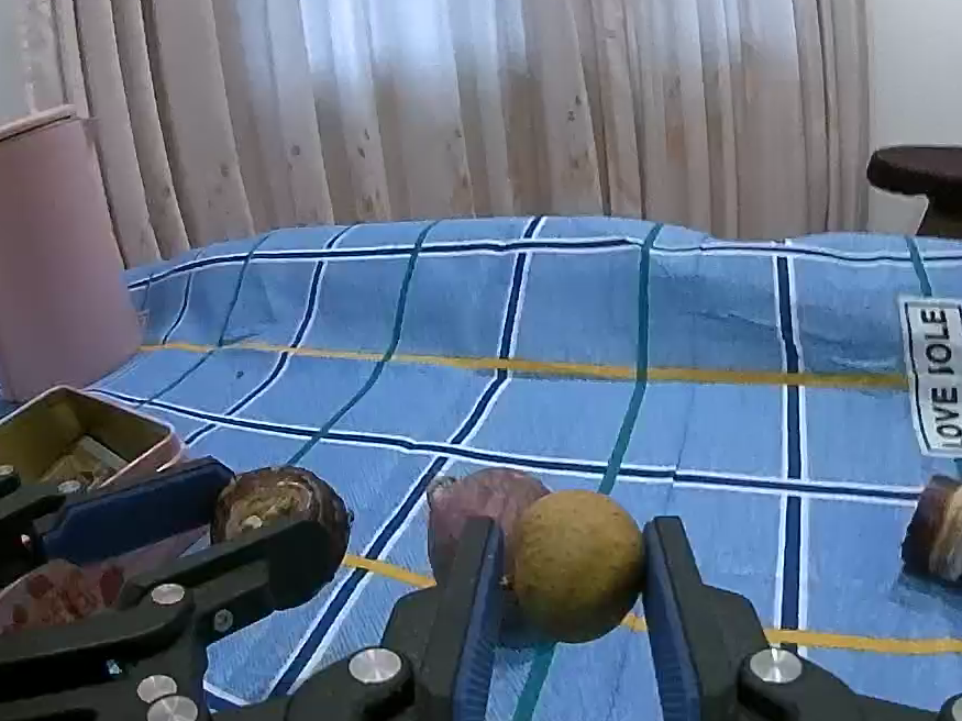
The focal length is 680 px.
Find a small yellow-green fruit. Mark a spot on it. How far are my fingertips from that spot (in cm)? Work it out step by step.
Where the fingertips would meet: at (571, 548), depth: about 12.9 cm
Small yellow-green fruit: at (573, 545), depth: about 10.7 cm
Ahead = object depth - fingertip depth = 10.7 - 12.9 = -2.2 cm
Right of the fingertips: about 0.0 cm
Down from the fingertips: about -0.7 cm
Distance = sqrt(ahead^2 + right^2 + down^2) = sqrt((-2.2)^2 + 0.0^2 + (-0.7)^2) = 2.3 cm
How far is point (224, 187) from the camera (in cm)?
101.3
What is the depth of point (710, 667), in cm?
7.6
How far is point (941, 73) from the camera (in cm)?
197.3
